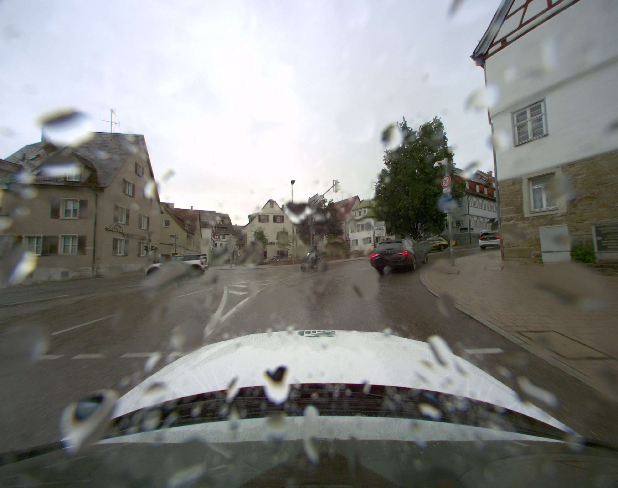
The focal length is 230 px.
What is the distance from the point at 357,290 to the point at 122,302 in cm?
708

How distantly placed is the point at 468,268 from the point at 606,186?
519 centimetres

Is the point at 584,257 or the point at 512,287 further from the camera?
the point at 584,257

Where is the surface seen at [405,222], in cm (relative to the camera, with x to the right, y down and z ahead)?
(1251, -271, 3129)

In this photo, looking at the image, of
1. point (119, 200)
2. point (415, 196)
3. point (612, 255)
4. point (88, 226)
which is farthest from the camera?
point (415, 196)

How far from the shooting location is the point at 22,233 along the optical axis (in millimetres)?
19563

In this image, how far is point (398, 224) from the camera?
1230 inches

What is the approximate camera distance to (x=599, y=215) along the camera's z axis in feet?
27.4

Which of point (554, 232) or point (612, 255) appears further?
point (554, 232)

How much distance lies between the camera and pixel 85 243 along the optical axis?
20.3 metres

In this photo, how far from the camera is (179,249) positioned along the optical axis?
38633 mm

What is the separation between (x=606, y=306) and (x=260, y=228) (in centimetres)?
3843

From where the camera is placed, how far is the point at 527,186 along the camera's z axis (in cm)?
1000

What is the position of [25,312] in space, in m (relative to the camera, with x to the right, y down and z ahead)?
(-7.58, 1.83, 6.09)

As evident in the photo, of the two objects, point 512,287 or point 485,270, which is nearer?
point 512,287

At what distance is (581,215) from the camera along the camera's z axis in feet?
28.6

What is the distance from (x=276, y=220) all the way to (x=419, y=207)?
22.8m

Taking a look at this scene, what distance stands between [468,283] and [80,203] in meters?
28.9

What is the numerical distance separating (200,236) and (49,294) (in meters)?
49.4

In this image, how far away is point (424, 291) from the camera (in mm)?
6549

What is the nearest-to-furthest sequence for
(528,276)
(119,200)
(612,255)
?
1. (528,276)
2. (612,255)
3. (119,200)

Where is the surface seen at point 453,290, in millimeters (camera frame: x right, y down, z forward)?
(3714, 1252, 6128)

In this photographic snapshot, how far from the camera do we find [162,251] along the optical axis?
32.4 meters
